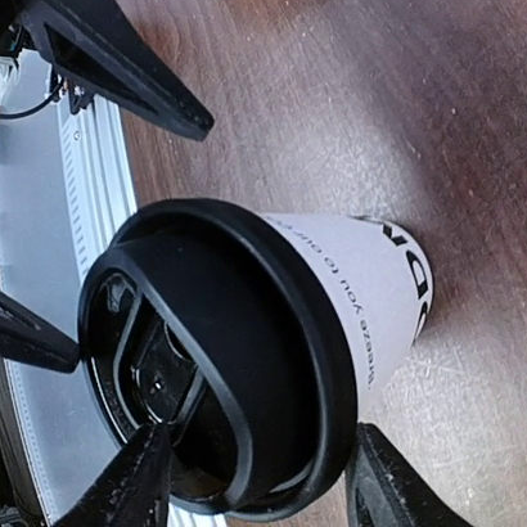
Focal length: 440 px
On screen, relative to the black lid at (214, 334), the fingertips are lower.
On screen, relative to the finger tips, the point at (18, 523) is lower.
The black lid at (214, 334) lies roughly 0.04 meters from the fingertips.
